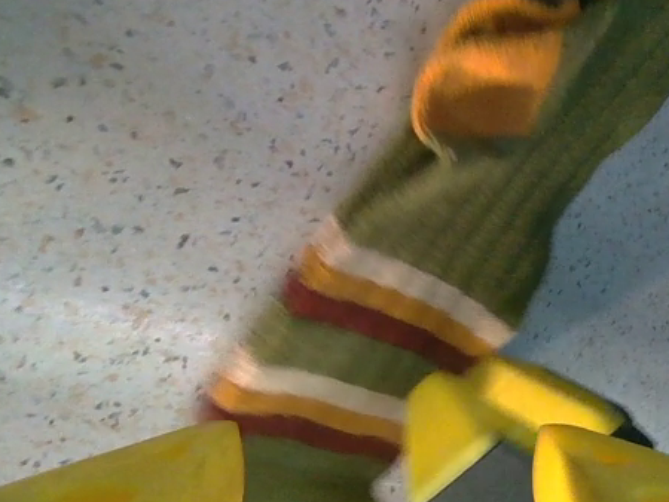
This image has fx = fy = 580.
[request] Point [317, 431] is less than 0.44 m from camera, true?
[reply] Yes
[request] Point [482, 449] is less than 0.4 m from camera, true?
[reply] Yes
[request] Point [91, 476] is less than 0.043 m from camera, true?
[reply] No
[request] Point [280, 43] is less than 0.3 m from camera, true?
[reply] Yes
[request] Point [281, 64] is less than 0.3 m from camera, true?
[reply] Yes
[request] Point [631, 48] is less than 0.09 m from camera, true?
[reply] No
